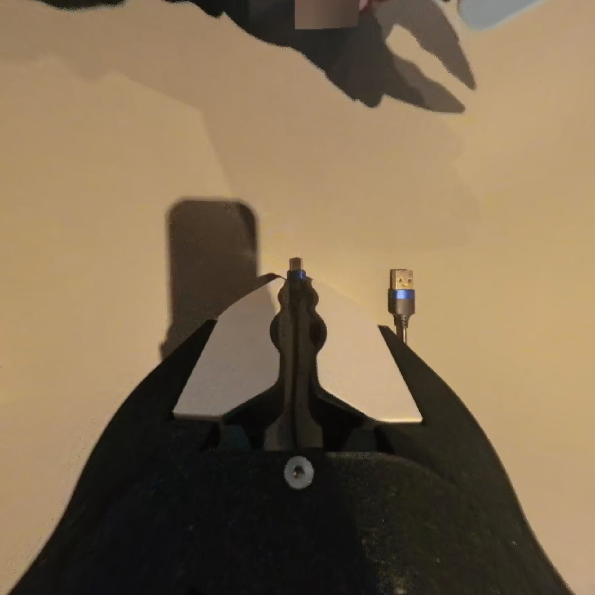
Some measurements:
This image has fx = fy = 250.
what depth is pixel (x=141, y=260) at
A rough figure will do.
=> Approx. 13cm.
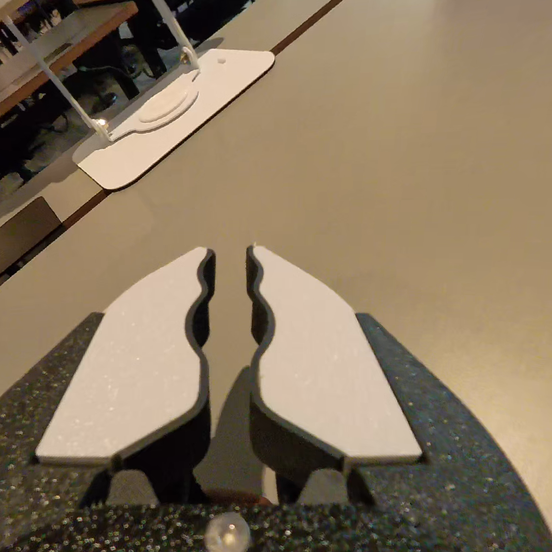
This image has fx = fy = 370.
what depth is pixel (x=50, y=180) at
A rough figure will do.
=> Approx. 42cm.
